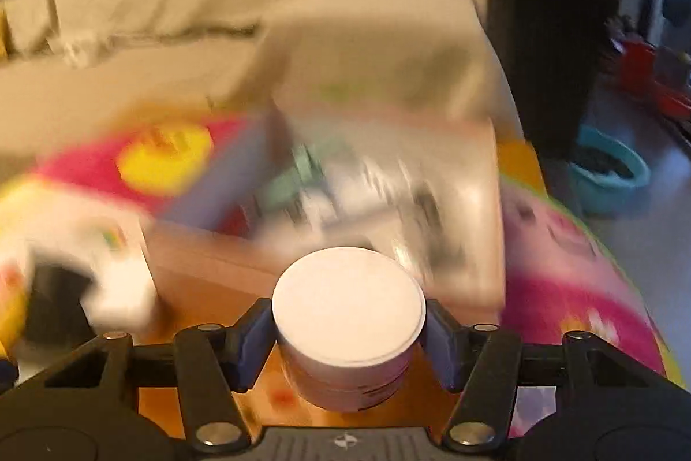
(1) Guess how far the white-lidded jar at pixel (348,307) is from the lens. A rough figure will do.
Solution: Somewhere near 12 centimeters.
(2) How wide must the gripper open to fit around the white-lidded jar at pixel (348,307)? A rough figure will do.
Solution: I'd put it at 4 centimeters.
